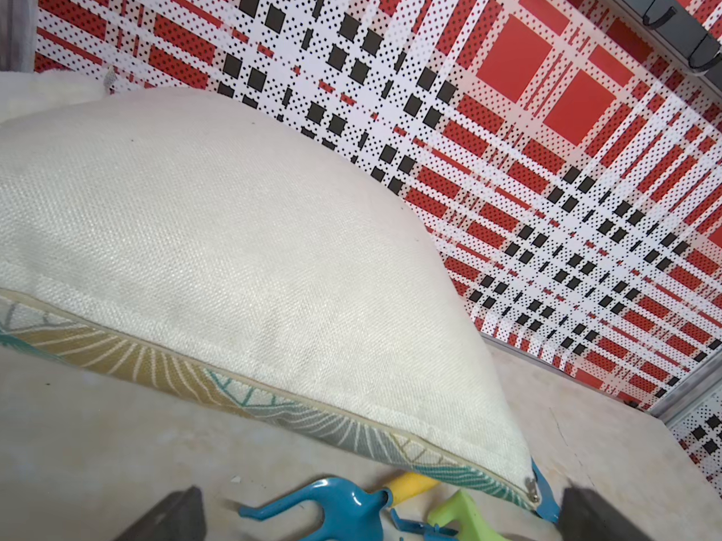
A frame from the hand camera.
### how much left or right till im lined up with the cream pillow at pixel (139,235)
12.5 cm to the left or so.

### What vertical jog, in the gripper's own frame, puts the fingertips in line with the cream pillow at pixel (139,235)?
Move the gripper 2.2 cm up.

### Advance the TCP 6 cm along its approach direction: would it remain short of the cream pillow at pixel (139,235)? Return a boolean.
True

